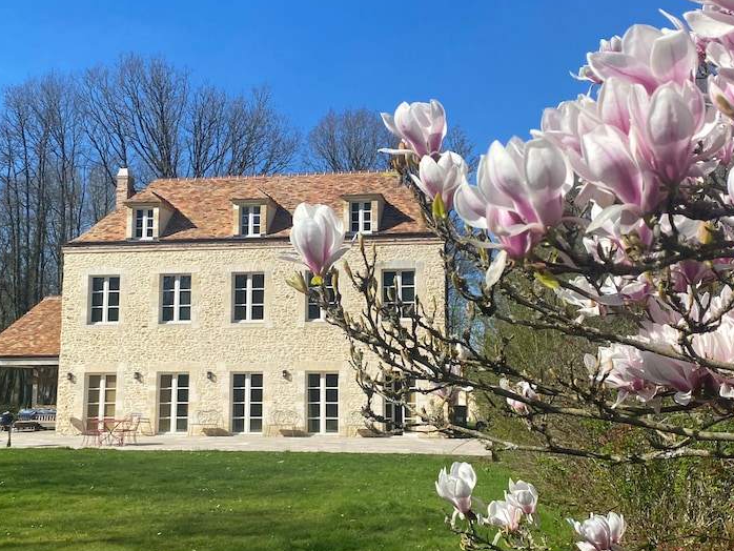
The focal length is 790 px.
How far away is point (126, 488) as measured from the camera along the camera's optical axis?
11.6 metres

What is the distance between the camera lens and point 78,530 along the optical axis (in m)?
8.49

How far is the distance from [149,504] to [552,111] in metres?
10.1

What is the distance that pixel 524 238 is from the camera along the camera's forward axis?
1.11 m

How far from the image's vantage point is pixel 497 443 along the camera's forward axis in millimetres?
1728

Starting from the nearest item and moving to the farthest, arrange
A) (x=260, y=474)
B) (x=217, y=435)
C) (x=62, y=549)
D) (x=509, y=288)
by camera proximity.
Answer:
(x=509, y=288)
(x=62, y=549)
(x=260, y=474)
(x=217, y=435)

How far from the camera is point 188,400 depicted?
2186cm

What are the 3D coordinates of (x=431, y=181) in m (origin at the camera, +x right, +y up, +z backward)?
(0.12, 0.18, -1.48)

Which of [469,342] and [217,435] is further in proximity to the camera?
[217,435]

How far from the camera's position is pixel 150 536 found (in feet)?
27.0

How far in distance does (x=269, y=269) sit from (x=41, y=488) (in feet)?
36.3

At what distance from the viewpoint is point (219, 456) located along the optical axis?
16600 mm

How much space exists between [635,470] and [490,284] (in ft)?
17.2

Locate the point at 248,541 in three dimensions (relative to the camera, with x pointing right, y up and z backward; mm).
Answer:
(-1228, -2738, -8093)

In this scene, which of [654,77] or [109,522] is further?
[109,522]

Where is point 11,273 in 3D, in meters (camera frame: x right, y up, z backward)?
(-17.02, 0.07, -36.59)

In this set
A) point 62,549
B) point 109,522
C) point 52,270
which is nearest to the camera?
point 62,549

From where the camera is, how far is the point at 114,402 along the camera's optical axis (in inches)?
870

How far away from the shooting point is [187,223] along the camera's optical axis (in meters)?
22.8

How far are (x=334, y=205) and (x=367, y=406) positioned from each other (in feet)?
64.6

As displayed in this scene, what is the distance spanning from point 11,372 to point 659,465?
37.6m

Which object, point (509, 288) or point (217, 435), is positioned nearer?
point (509, 288)

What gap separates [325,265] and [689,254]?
67 cm
